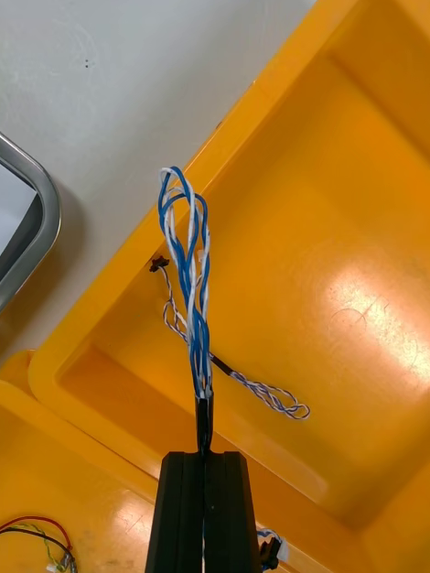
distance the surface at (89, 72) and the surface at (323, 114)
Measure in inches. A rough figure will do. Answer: Just about 6 inches.
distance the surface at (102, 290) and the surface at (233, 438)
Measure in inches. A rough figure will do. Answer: Just about 7 inches.
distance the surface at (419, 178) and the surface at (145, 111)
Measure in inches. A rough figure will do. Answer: Just about 8 inches.
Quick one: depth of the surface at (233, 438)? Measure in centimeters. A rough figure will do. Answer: 30 centimeters.
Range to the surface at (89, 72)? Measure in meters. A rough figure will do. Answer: Depth: 0.23 meters.
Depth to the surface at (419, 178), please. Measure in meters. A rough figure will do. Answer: 0.27 meters or so.
